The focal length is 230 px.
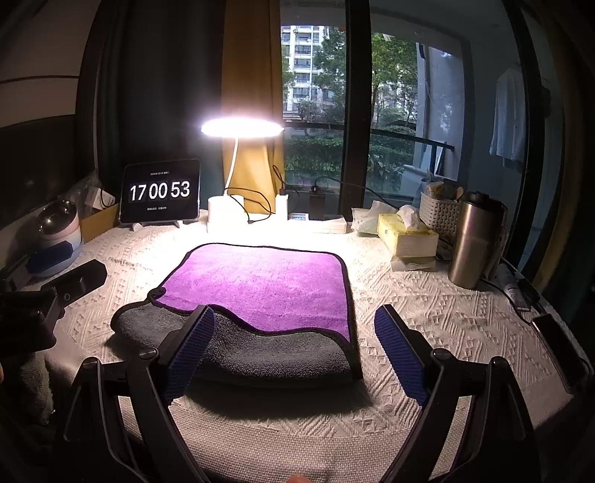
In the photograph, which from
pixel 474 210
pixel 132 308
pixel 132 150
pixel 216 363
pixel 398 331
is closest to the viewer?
pixel 398 331

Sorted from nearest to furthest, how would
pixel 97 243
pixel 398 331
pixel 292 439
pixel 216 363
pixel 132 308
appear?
pixel 398 331 < pixel 292 439 < pixel 216 363 < pixel 132 308 < pixel 97 243

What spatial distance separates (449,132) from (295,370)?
100.91 inches

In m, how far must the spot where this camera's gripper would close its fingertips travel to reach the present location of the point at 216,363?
0.11

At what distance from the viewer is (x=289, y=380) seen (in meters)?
0.17

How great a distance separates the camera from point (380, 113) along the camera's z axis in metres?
2.15

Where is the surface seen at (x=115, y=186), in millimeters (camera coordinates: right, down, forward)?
(-567, -177, 546)

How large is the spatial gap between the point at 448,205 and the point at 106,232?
88.1cm

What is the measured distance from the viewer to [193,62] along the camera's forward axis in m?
0.42

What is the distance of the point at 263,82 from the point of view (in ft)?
1.44

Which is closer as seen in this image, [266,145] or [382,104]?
[266,145]

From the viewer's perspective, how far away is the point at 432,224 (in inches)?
18.66

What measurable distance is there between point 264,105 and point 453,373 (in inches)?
22.50

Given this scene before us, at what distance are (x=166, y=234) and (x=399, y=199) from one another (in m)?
2.37

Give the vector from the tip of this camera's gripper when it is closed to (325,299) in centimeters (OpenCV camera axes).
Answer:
(4.2, 4.2, 18.1)

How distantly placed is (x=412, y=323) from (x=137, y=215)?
0.66 m

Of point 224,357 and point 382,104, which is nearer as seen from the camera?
point 224,357

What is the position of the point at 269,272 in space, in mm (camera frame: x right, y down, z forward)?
(-41, 49, 370)

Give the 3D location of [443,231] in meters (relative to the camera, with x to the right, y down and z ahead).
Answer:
(0.358, -0.026, 0.468)

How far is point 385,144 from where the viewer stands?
2368 mm

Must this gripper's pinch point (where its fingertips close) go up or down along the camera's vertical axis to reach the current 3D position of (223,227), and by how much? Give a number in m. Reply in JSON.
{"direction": "up", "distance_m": 0.072}

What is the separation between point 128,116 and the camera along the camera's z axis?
48.6 cm

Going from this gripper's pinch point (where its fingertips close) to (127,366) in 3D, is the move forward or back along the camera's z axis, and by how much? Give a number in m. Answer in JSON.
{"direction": "back", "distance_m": 0.072}

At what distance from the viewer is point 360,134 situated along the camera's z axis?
1.937 feet

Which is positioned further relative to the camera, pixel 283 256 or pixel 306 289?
pixel 283 256

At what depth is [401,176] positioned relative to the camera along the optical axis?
8.248ft

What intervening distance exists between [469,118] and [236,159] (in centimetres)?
221.5
